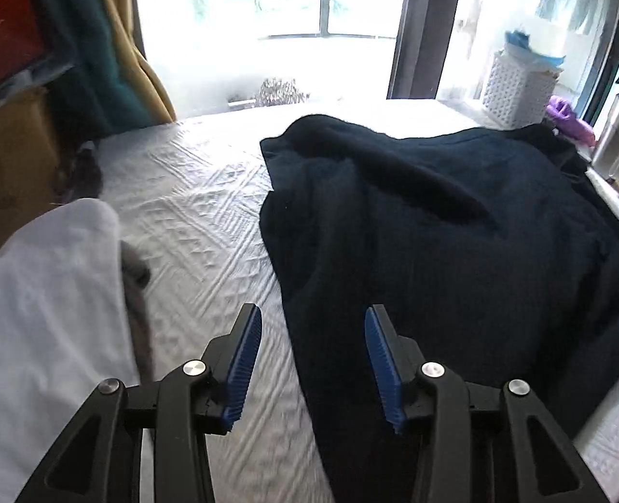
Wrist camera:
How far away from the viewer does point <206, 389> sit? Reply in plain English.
Looks like 76 mm.
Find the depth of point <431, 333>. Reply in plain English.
169 mm or so.
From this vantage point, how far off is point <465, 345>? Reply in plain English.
Roughly 163 mm.
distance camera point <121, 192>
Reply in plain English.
Close to 248 mm.
